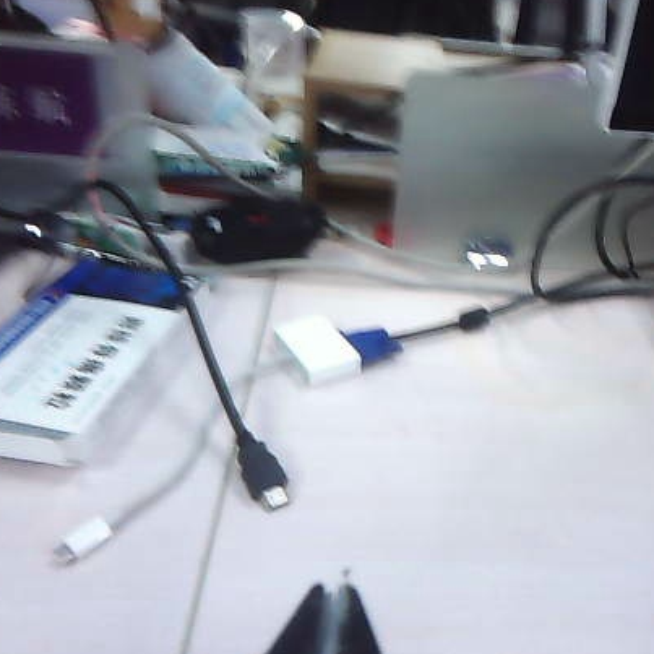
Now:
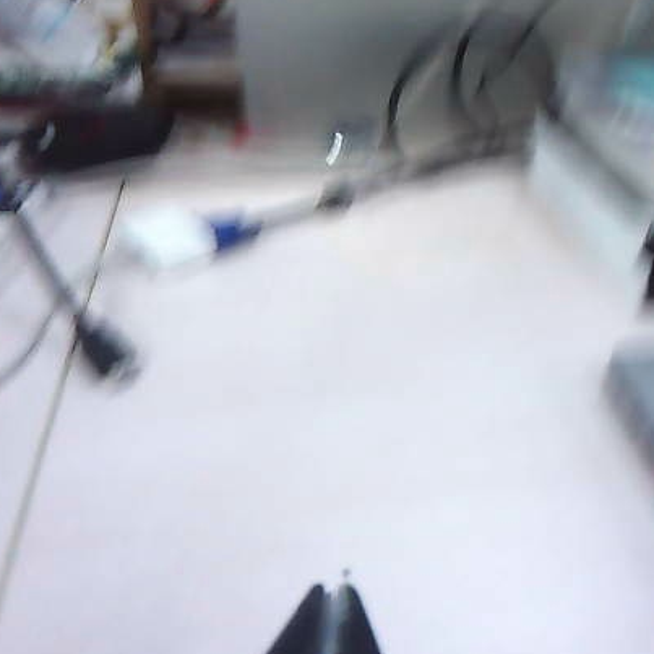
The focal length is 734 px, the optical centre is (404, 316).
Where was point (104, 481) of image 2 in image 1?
[257, 621]
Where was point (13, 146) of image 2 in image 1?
[182, 234]
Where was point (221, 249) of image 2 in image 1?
[365, 365]
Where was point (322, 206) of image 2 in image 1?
[463, 325]
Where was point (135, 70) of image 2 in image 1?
[295, 161]
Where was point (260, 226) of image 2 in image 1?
[403, 341]
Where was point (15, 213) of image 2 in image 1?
[183, 311]
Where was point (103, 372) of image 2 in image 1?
[257, 494]
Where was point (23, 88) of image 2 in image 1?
[197, 168]
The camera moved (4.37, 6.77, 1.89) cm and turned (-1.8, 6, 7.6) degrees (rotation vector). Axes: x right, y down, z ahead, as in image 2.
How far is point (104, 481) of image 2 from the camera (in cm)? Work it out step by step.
In image 1: (257, 621)
Lens distortion: small
Without the rotation = (257, 621) rotated by (1.8, -6, -7.6) degrees = (219, 623)
Disparity in y = 623 − 481 = 142 px
Pixels from centre = 623 − 316 = 307 px
Depth = (focal length × move down − pixels from centre × move ahead) / disparity = (734 × 6.77 − 307 × 1.89) / 142 = (4969.18 − 580.23) / 142 = 4388.95 / 142 = 30.9 cm
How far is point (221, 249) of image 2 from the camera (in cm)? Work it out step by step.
In image 1: (365, 365)
Lens distortion: small
Without the rotation = (365, 365) rotated by (1.8, -6, -7.6) degrees = (293, 352)
Disparity in y = 352 − 249 = 103 px
Pixels from centre = 352 − 316 = 36 px
Depth = (focal length × move down − pixels from centre × move ahead) / disparity = (734 × 6.77 − 36 × 1.89) / 103 = (4969.18 − 68.04) / 103 = 4901.14 / 103 = 47.6 cm
